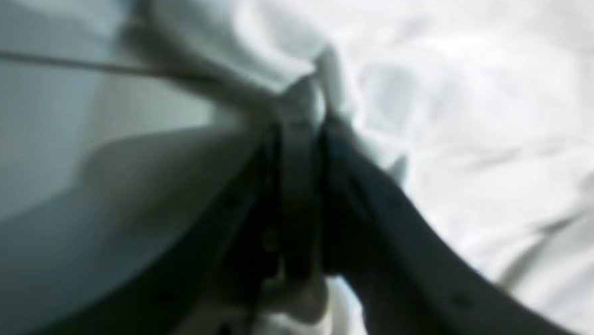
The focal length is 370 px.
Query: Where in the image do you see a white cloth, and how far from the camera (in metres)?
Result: (298,109), 0.113 meters
